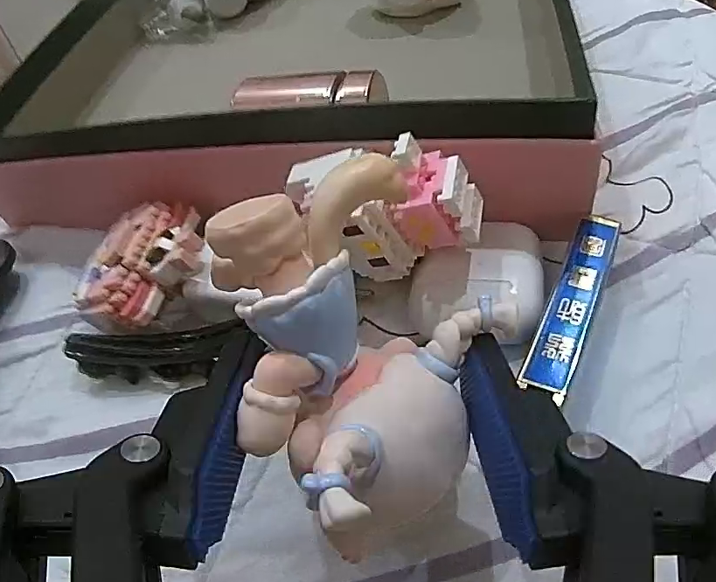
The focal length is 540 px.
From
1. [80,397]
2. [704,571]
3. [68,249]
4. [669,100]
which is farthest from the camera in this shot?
[68,249]

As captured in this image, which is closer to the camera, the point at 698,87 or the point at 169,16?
the point at 698,87

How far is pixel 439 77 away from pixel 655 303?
146mm

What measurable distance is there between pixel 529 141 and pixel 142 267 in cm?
13.0

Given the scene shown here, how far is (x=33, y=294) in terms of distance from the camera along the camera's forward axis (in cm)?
21.5

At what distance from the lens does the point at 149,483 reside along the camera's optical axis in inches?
2.92

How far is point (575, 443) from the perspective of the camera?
78 millimetres

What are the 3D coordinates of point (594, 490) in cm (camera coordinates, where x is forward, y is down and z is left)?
(6.9, 3.0, -3.3)

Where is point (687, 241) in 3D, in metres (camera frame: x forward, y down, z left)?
(0.166, -0.014, -0.117)

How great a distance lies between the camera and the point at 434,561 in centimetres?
13.1

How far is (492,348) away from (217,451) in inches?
2.37

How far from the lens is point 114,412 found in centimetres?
17.5

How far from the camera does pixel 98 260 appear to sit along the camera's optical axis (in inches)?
7.42

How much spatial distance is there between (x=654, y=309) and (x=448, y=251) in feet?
0.235

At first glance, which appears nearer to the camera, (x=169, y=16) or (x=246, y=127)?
(x=246, y=127)

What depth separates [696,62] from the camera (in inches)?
8.39

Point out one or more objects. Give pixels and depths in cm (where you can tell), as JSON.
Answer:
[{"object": "pink box", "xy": [281, 172]}, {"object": "pig figurine", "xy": [369, 399], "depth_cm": 10.5}]

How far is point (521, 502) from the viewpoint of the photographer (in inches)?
2.92
